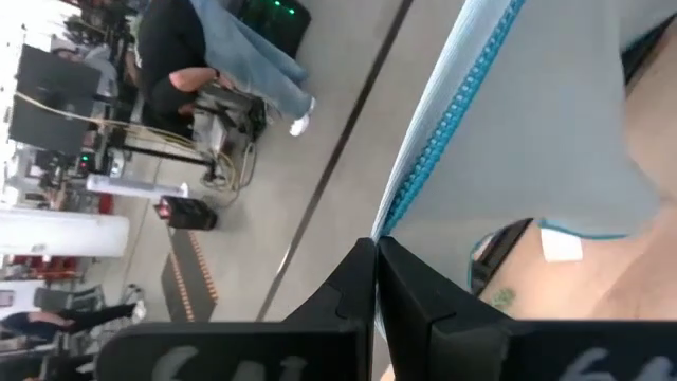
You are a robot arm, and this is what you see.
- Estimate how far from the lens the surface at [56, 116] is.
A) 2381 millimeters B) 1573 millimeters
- A) 2381 millimeters
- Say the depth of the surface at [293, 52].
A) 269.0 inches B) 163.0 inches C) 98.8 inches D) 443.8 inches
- C) 98.8 inches
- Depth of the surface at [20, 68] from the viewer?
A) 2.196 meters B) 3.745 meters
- A) 2.196 meters
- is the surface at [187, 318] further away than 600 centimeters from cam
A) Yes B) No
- B) No
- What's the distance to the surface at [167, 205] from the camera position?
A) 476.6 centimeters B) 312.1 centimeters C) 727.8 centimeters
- B) 312.1 centimeters
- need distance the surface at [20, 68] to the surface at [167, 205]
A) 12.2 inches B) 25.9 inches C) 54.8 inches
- C) 54.8 inches
